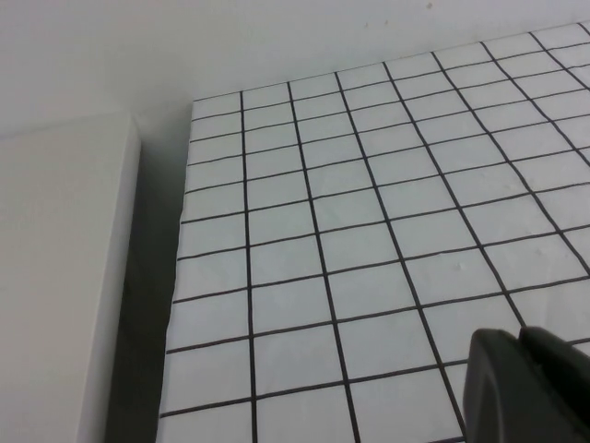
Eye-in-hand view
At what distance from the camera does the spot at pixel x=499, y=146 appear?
Approx. 43.5 centimeters.
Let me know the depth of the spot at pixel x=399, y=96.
Approx. 52.3 centimeters.
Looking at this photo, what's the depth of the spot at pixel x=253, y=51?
Approx. 56.2 centimeters.
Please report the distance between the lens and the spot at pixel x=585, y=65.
Approx. 50.6 centimeters.
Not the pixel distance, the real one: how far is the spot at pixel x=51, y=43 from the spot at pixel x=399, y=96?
Approx. 33.6 centimeters.
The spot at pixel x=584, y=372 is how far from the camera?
Approx. 9.1 centimeters.
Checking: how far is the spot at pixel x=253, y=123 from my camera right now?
Approx. 53.2 centimeters.
